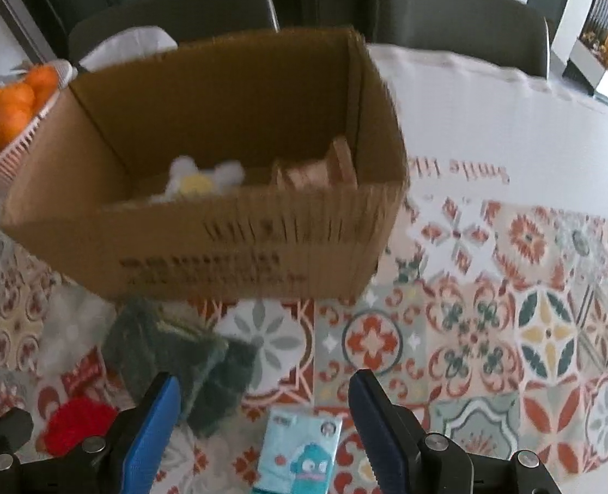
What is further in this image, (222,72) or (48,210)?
(222,72)

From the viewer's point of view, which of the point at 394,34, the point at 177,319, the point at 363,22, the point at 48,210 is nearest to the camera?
the point at 48,210

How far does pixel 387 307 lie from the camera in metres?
0.267

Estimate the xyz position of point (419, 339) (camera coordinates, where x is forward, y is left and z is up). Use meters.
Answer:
(0.254, -0.095, -0.072)

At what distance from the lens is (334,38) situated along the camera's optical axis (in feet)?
0.668

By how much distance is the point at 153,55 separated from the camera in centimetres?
20.2

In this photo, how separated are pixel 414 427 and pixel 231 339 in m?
0.196

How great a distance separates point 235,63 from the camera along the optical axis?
0.218 metres

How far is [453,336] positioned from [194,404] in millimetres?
212

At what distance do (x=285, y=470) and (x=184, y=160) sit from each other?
0.797 feet

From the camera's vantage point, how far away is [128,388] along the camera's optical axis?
0.701 ft

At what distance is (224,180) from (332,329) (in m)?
0.144

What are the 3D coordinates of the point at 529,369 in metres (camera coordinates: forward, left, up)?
(0.237, -0.206, -0.099)

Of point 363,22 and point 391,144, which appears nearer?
point 391,144

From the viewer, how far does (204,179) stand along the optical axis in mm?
249

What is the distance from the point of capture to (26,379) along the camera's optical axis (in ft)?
0.773

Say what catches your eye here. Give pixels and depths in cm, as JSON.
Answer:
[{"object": "tissue pack", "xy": [296, 459], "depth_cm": 19.1}, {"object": "white-and-yellow plush", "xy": [202, 179], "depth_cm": 24.9}]

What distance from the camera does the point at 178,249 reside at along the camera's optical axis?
17.7 centimetres
